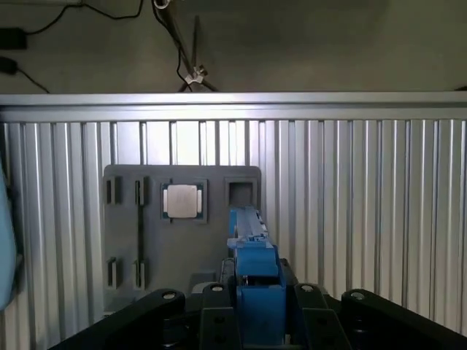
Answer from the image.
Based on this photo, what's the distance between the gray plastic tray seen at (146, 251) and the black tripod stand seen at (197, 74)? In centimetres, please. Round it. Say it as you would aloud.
fifty-nine centimetres

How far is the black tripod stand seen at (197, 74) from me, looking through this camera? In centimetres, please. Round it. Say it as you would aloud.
eighty-two centimetres

